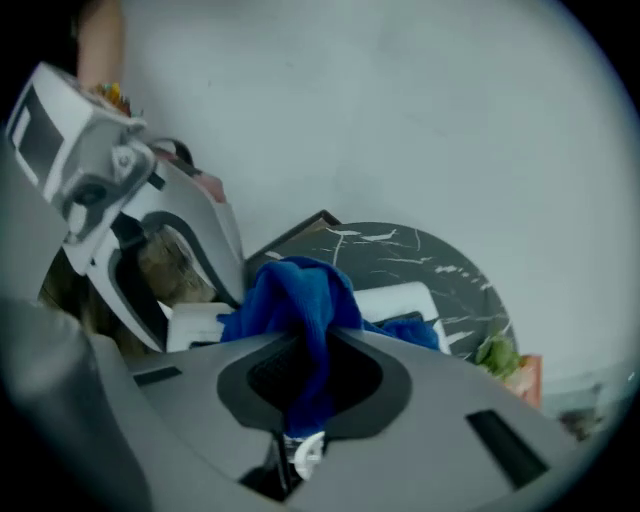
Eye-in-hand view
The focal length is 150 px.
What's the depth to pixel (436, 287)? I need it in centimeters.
Around 25.3 cm.

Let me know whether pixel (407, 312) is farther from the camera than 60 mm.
Yep.

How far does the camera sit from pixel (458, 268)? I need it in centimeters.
Around 29.1 cm.

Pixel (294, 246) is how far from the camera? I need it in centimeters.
Around 24.9 cm.

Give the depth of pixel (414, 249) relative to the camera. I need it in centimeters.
Around 29.1 cm.

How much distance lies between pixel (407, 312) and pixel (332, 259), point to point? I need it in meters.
Around 0.140 m.

